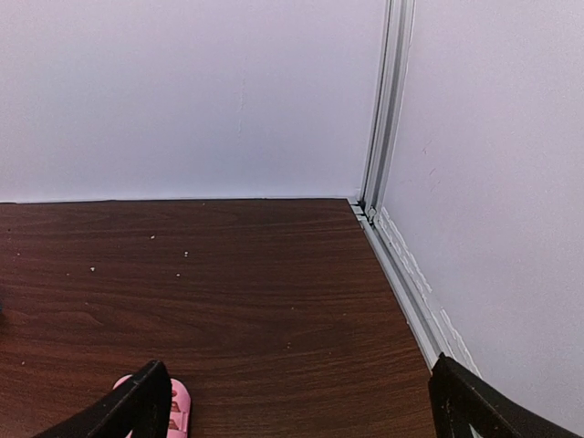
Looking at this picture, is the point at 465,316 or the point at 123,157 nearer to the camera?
the point at 465,316

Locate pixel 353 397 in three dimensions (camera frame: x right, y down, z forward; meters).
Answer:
(0.042, 0.133, 0.199)

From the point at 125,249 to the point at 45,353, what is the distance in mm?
160

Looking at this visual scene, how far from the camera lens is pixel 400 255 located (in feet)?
1.277

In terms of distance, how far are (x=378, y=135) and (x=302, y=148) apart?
114mm

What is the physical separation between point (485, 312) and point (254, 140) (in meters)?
0.362

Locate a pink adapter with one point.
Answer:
(174,405)

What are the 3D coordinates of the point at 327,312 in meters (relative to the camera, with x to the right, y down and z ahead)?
(0.028, 0.087, 0.272)

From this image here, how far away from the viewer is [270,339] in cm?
24.3

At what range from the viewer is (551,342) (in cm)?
15.3

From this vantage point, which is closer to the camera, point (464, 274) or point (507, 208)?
point (507, 208)

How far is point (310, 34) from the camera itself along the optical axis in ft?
1.199

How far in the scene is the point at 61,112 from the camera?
14.29 inches

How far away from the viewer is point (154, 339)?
0.751 feet

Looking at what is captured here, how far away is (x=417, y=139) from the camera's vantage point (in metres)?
0.362

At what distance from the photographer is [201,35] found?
0.348m

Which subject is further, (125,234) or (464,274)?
(125,234)

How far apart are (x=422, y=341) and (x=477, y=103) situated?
0.733 feet
